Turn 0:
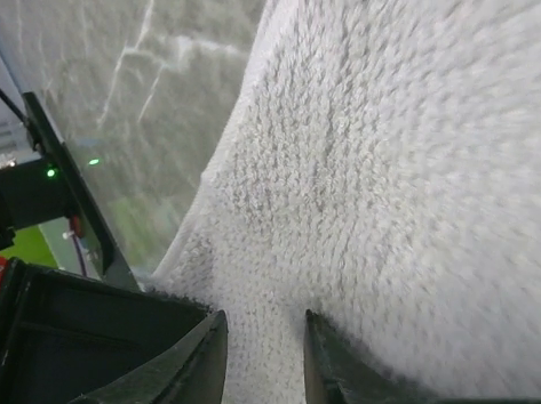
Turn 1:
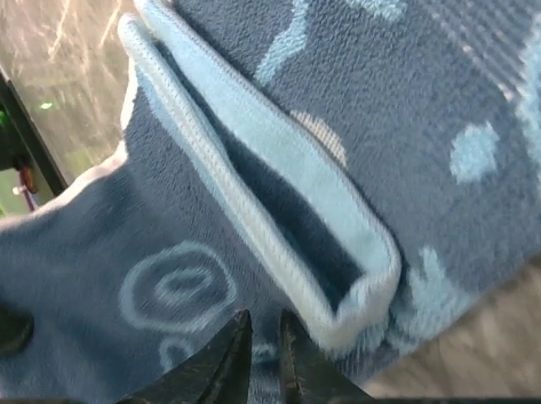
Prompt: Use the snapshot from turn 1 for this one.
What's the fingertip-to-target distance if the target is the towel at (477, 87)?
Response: 9.6 centimeters

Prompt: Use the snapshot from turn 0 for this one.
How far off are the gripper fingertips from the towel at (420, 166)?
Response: 7.2 centimeters

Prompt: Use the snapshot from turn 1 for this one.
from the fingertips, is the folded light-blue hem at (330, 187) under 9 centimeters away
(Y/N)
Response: Y

